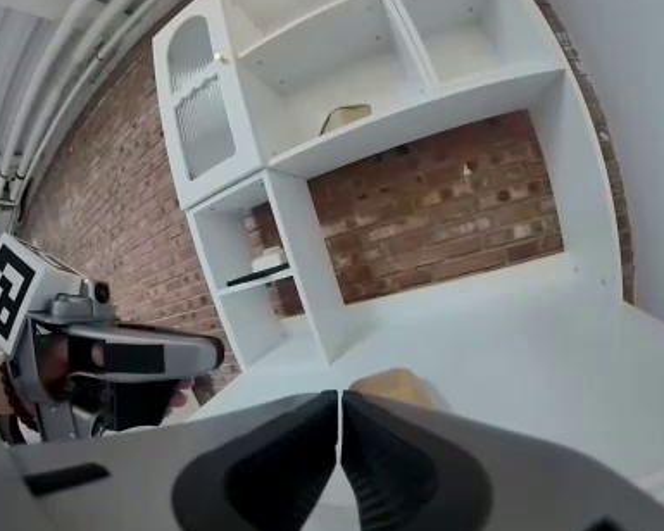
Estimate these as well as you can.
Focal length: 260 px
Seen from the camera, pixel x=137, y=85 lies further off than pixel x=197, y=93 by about 18.9 inches.
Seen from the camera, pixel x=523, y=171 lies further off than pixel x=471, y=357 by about 8.2 inches.
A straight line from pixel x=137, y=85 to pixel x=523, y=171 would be 74.5 inches long.
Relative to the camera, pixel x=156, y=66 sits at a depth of 24.9 inches.
